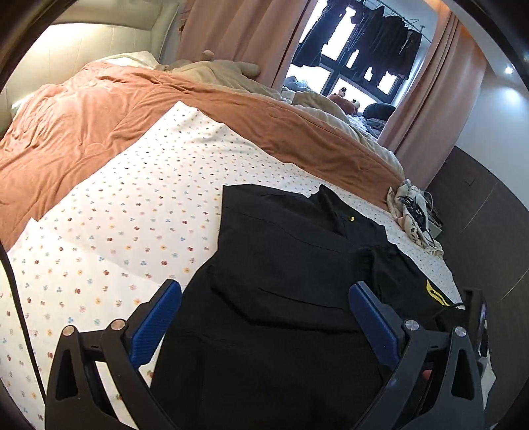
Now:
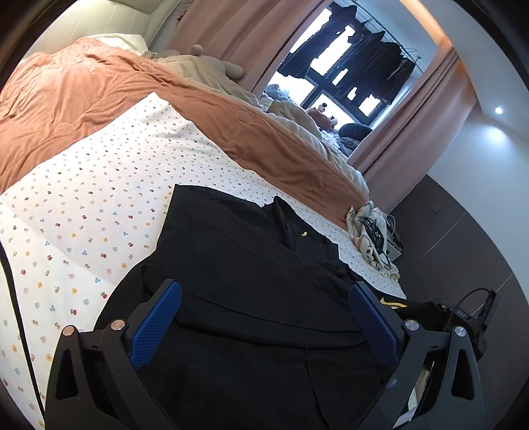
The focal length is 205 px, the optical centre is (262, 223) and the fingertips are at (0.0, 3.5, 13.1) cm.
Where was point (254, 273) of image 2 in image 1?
[314, 262]
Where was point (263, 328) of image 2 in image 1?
[328, 314]
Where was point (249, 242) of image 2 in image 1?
[304, 232]
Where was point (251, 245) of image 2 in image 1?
[306, 235]
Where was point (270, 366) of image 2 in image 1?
[337, 351]
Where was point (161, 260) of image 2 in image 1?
[224, 260]
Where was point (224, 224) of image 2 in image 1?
[278, 218]
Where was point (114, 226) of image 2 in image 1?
[170, 233]
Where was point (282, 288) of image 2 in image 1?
[341, 274]
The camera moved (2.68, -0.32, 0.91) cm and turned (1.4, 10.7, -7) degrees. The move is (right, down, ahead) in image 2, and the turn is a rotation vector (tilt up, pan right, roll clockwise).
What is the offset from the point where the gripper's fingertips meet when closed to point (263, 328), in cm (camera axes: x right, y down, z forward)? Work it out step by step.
Same point in image 1: (328, 314)
Lens distortion: too large to triangulate
Depth by eye ~ 24.3 cm
Right of the camera ~ 0.1 cm
Down from the camera ~ 13.6 cm
From the fingertips = (right, down, depth) - fingertips = (0.1, 13.6, 24.3) - (0.0, 3.5, 13.1) = (0.1, 10.1, 11.2) cm
Between the fingers? no
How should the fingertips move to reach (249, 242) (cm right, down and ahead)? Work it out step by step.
Same point in image 1: (304, 232)
Lens distortion: small
Corrected for the turn = (304, 232) rotated by (-1.4, -10.7, 7) degrees = (264, 239)
Shift in x = 264 - 249 = 15 px
Pixels from centre = 264 - 262 = 2 px
Depth = (focal length * move right - pixels from centre * move ahead) / shift = (205 * 2.68 - 2 * 0.91) / 15 = (549.4 - 1.82) / 15 = 547.58 / 15 = 36.5 cm
Right of the camera = (x - centre x) * depth / focal length = (249 - 262) * 36.5 / 205 = -2.3 cm
Down from the camera = (y - centre y) * depth / focal length = (242 - 223) * 36.5 / 205 = 3.4 cm
From the fingertips = (right, down, depth) - fingertips = (-2.3, 3.4, 36.5) - (0.0, 3.5, 13.1) = (-2.3, -0.1, 23.4) cm
Between the fingers? no
